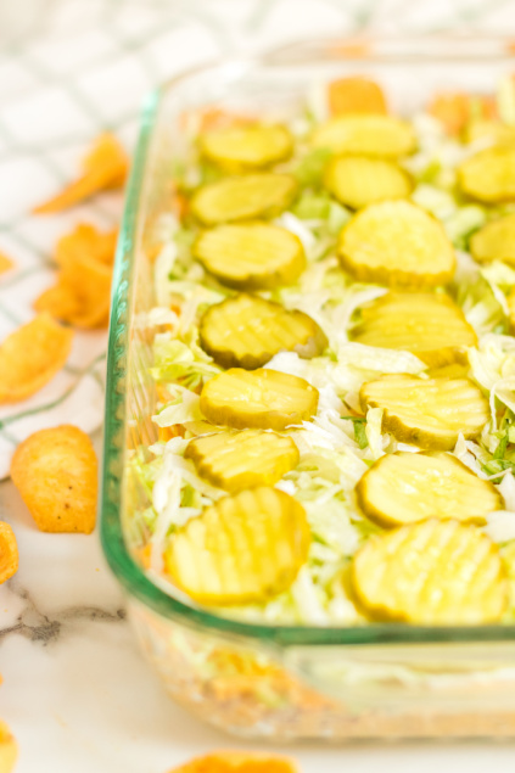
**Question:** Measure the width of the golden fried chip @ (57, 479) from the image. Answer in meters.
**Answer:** Looks like 0.021 m.

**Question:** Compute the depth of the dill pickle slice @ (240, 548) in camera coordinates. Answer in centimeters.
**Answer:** The camera is 28.8 cm from the dill pickle slice @ (240, 548).

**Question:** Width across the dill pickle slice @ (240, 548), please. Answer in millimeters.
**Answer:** It measures about 32 mm.

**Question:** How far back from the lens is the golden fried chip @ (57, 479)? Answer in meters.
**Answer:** Approximately 0.345 m.

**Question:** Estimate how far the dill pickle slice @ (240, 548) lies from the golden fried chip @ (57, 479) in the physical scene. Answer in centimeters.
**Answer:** Just about 7.6 cm.

